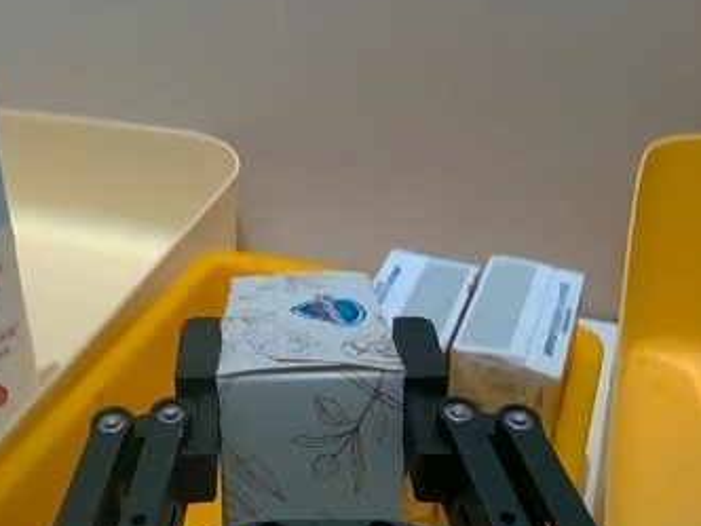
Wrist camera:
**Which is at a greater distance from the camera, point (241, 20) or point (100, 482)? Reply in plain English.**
In this photo, of point (241, 20) and point (100, 482), the more distant one is point (241, 20).

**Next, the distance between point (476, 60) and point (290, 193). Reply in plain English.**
Measured in 3D, the distance from point (476, 60) to point (290, 193) is 0.139 m.

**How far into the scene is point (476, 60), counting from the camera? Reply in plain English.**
Point (476, 60) appears at a camera distance of 0.420 m.

